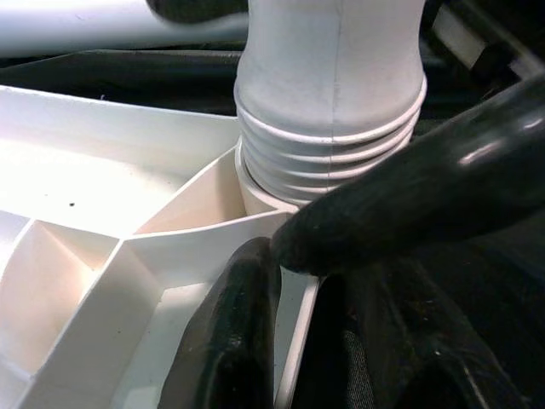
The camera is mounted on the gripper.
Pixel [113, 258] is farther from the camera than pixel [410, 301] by 5.6 cm.
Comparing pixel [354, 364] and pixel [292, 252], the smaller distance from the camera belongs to pixel [292, 252].
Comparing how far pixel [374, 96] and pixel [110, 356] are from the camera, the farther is pixel [110, 356].
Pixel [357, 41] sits 6.6 cm from the camera.
